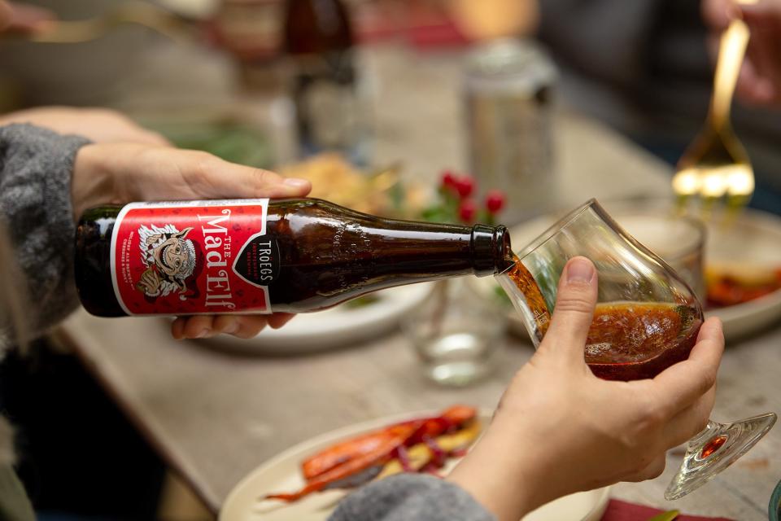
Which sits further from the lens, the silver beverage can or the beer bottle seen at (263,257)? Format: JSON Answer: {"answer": "silver beverage can"}
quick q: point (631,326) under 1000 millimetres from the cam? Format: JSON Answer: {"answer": true}
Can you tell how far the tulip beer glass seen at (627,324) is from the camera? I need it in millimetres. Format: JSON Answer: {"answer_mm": 667}
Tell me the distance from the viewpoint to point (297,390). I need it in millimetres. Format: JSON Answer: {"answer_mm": 877}
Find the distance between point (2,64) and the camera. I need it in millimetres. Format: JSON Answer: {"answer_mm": 1351}
